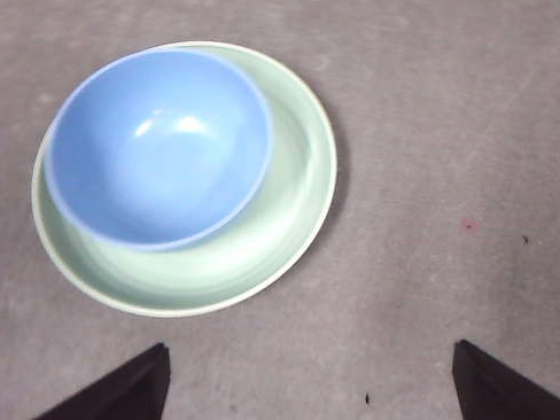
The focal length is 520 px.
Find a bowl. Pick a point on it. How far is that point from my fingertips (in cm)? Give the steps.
Where the fingertips would meet: pixel (315, 359), depth: about 12.3 cm
Bowl: pixel (157, 144), depth: about 37.3 cm
Forward = object depth - fingertip depth = 37.3 - 12.3 = 25.0 cm
Right of the fingertips: about -11.1 cm
Down from the fingertips: about -9.5 cm
Straight-line distance = sqrt(forward^2 + right^2 + down^2) = sqrt(25.0^2 + (-11.1)^2 + (-9.5)^2) = 29.0 cm
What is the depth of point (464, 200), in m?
0.358
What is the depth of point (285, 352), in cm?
32.6
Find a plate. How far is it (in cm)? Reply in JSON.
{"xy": [289, 208], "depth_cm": 35.2}
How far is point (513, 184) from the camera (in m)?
0.362
